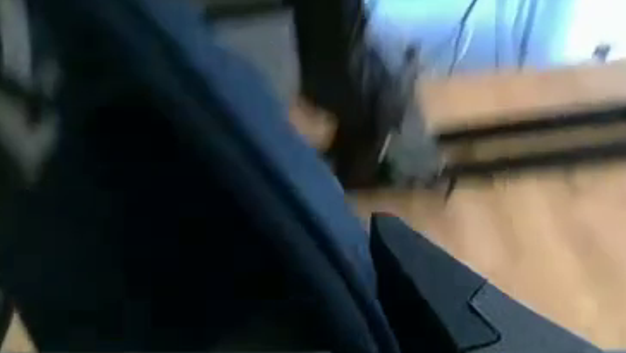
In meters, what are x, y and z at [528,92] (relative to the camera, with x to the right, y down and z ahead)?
(0.255, -0.100, 0.650)

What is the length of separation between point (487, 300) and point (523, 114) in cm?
60.3

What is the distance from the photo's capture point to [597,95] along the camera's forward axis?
2.083 ft

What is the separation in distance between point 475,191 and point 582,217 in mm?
104

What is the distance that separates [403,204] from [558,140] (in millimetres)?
189

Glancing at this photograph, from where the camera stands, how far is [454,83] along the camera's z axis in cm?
67.8

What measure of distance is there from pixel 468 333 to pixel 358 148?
0.509 metres

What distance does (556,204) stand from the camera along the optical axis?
0.558m

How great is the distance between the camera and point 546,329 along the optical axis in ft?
0.208

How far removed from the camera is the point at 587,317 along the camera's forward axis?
470mm

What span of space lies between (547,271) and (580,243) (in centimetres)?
4.7

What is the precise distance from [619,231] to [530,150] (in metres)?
0.122

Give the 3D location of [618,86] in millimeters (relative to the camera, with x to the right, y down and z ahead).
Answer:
(357, -105, 640)

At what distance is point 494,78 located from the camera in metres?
0.675

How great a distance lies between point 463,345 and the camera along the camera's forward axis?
6.1 centimetres

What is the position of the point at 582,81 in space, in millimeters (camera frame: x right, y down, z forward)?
(321, -113, 654)

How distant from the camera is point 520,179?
1.916 ft

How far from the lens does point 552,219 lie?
0.545 m
